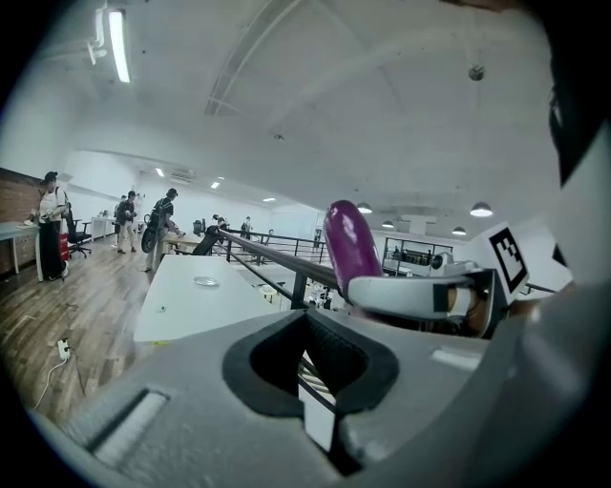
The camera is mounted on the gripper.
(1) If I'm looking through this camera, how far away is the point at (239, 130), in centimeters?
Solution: approximately 253.3 centimeters
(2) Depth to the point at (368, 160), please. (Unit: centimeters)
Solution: approximately 323.4 centimeters
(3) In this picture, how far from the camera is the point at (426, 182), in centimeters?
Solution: approximately 339.9 centimeters
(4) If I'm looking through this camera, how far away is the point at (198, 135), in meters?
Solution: approximately 2.069 meters
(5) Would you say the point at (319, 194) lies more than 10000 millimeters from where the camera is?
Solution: nope
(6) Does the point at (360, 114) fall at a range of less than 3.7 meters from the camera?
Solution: yep
